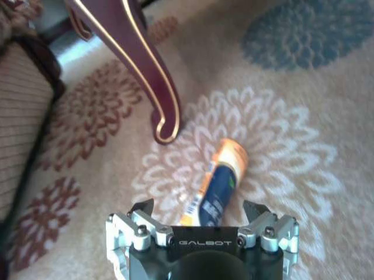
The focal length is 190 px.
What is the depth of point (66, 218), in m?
0.492
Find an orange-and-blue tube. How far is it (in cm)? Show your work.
Pixel: (219, 181)
Edge pixels: (202, 180), (231, 195)
Size in the image = sqrt((231 - 202)^2 + (195 - 180)^2) = 33 px
Actual size ≈ 5.5 cm
Depth = focal length * actual size / size in the image = 190 * 5.5 / 33 = 31.7 cm
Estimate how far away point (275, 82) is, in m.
0.499
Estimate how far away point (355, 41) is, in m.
0.482
